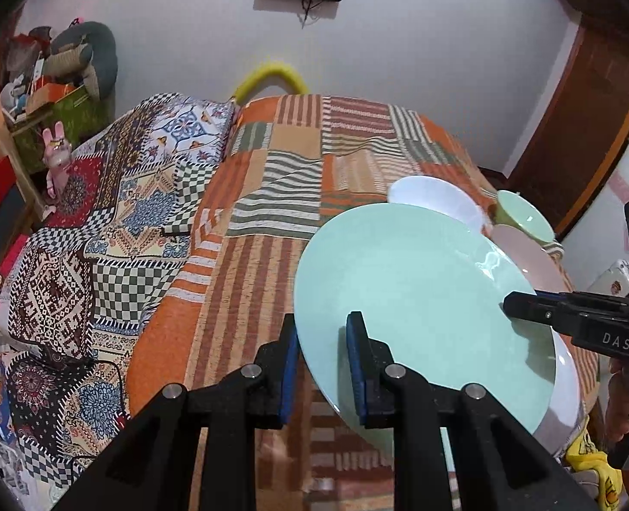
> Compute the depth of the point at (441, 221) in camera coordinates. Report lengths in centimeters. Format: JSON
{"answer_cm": 17.4}
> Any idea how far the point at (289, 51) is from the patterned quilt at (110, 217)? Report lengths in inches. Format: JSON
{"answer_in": 46.2}
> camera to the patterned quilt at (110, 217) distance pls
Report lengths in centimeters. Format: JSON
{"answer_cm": 44.8}
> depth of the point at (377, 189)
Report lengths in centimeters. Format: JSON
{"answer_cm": 42.1}
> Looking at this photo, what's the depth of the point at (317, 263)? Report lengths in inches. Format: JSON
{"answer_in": 5.2}
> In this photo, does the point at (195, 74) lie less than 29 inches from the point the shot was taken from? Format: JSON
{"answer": false}
